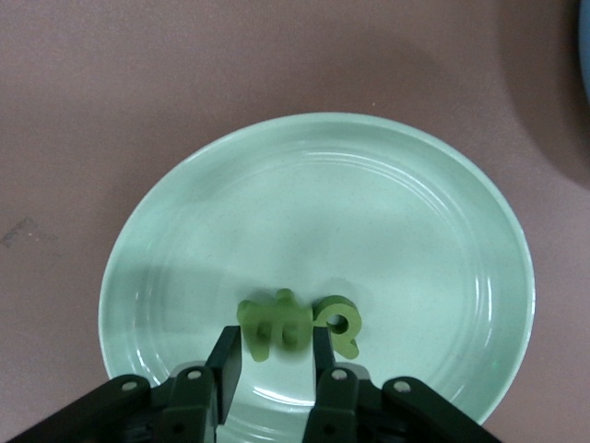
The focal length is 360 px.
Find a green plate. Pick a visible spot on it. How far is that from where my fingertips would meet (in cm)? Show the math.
Where the fingertips would meet: at (275, 360), depth ≈ 16.4 cm
Green plate: at (355, 207), depth ≈ 16.6 cm
Ahead = object depth − fingertip depth = 16.6 − 16.4 = 0.2 cm
Right of the fingertips ≈ 3.7 cm
Down from the fingertips ≈ -7.1 cm
Straight-line distance = √(ahead² + right² + down²) = √(0.2² + 3.7² + (-7.1)²) = 8.0 cm
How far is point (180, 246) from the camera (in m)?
0.17
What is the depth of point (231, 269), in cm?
17.2
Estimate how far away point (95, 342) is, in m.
0.18
